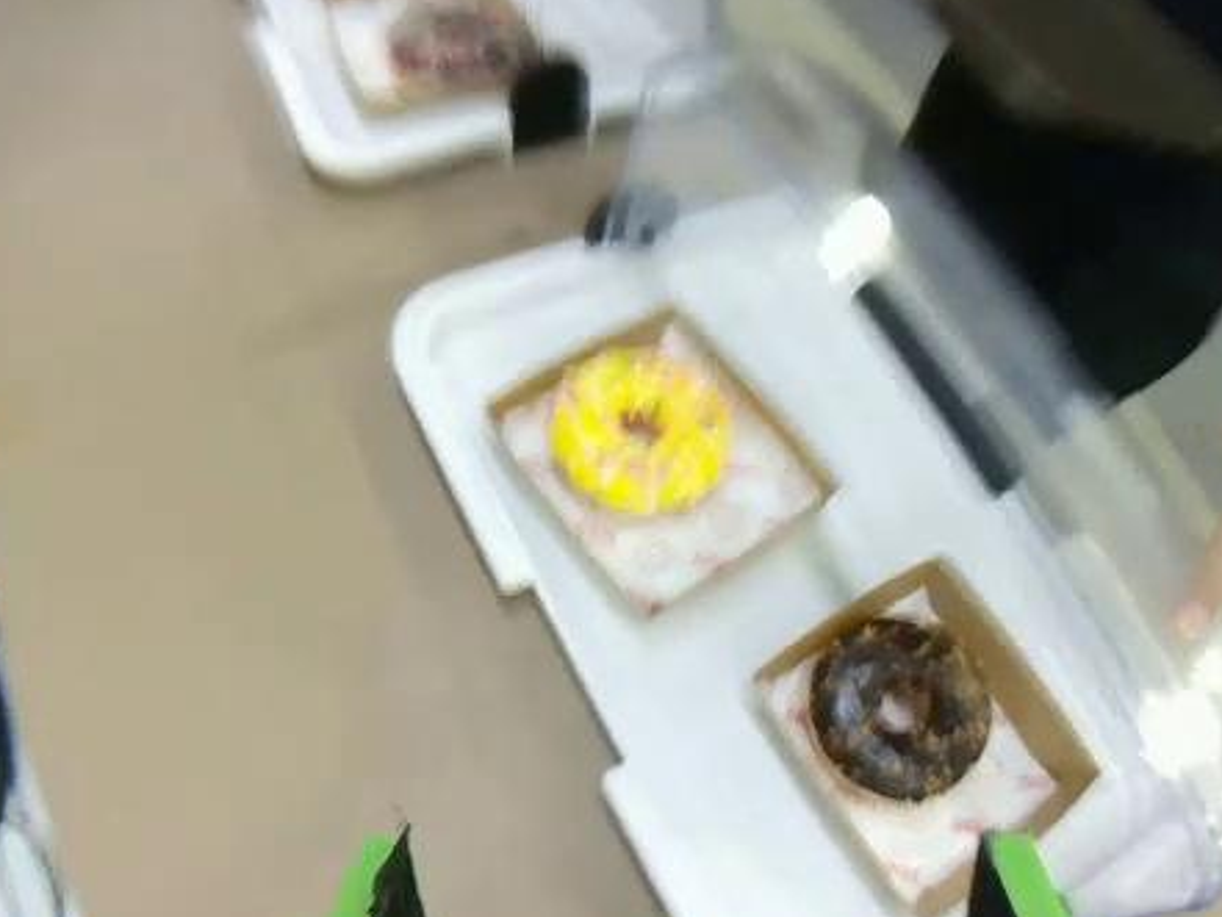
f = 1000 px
camera depth of the yellow donut near (638, 419) - 50.6 cm
estimated width of the yellow donut near (638, 419) - 9.1 cm
the dark chocolate donut near (899, 696) distance from lens - 46.9 cm
the donut box near (1034, 771) depth - 49.5 cm
